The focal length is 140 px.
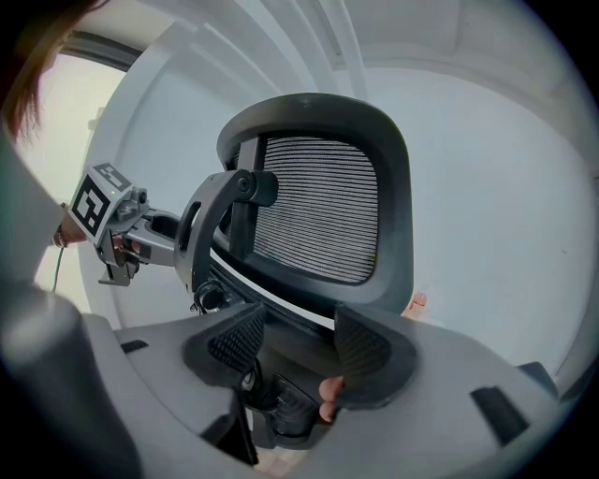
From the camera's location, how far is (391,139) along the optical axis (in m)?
0.087

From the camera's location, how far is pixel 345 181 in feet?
0.338

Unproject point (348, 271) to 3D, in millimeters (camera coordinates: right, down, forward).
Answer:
(38, 27, 106)

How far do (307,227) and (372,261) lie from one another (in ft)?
0.188

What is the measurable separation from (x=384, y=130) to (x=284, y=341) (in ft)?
0.584

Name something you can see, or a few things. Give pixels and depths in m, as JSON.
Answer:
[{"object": "headrest", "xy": [318, 207], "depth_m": 0.109}]

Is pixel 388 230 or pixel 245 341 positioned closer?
pixel 245 341

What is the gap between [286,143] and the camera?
0.109m

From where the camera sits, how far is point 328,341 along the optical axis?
0.270ft

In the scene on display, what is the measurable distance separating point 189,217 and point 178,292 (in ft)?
2.313

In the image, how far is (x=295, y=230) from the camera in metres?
0.116

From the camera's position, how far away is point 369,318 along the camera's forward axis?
62 mm

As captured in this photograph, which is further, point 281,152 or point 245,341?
point 281,152

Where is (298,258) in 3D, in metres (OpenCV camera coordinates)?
(-0.002, 0.017, 0.116)

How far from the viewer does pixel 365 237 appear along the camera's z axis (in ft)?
0.338

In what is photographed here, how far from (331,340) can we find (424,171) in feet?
2.869

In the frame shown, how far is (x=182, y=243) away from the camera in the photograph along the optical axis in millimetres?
112
